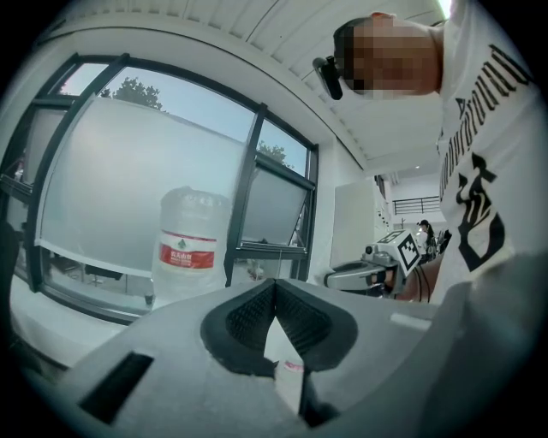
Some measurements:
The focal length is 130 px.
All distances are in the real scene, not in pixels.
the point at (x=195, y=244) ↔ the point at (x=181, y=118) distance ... 113.4cm
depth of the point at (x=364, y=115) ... 125.7cm
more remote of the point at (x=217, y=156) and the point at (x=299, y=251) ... the point at (x=299, y=251)
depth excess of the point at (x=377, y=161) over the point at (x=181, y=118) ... 126.3cm
